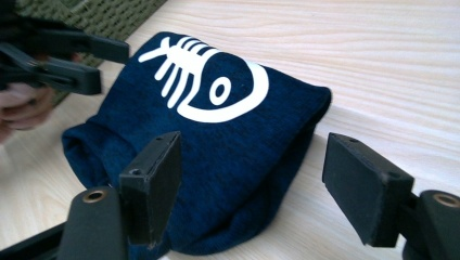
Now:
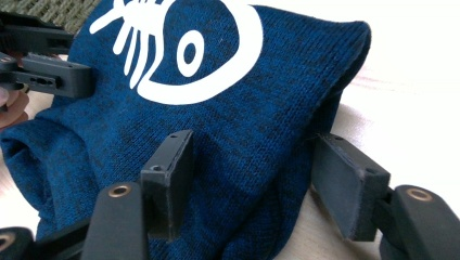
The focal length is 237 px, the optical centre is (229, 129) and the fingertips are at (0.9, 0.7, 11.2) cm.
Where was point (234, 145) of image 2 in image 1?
[244, 150]
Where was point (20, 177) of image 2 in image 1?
[76, 165]
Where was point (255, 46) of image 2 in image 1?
[263, 91]
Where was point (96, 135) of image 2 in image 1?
[142, 139]
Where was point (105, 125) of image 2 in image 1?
[148, 132]
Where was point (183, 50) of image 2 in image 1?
[215, 88]
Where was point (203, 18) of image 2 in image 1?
[232, 70]
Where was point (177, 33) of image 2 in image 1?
[212, 76]
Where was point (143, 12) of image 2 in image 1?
[186, 56]
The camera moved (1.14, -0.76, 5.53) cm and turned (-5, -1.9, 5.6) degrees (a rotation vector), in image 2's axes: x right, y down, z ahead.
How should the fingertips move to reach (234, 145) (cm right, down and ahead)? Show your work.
Match in image 1: (244, 150)
Lens distortion: small, but there's too little parallax to triangulate reliably
Estimated depth ≈ 7.9 cm
Right of the camera = (x - centre x) * depth / focal length = (234 - 229) * 7.9 / 237 = 0.2 cm
Down from the camera = (y - centre y) * depth / focal length = (145 - 129) * 7.9 / 237 = 0.5 cm
From the fingertips = (right, down, depth) - fingertips = (0.2, 0.5, 7.9) - (0.9, 0.7, 11.2) = (-0.7, -0.2, -3.3) cm
Between the fingers? maybe
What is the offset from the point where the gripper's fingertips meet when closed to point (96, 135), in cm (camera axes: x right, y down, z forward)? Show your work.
Match in image 1: (142, 139)
Lens distortion: small
With the camera's turn undone = (142, 139) rotated by (5, 1.9, -5.6) degrees = (151, 126)
Shift in x = 151 - 96 = 55 px
Pixels from centre = 151 - 229 = -78 px
Depth = (focal length * move right - pixels from centre * move ahead) / shift = (237 * 1.14 - (-78) * 5.53) / 55 = (270.18 - (-431.34)) / 55 = 701.52 / 55 = 12.8 cm
Right of the camera = (x - centre x) * depth / focal length = (96 - 229) * 12.8 / 237 = -7.2 cm
Down from the camera = (y - centre y) * depth / focal length = (135 - 129) * 12.8 / 237 = 0.3 cm
From the fingertips = (right, down, depth) - fingertips = (-7.2, 0.3, 12.8) - (0.9, 0.7, 11.2) = (-8.1, -0.4, 1.6) cm
Between the fingers? no
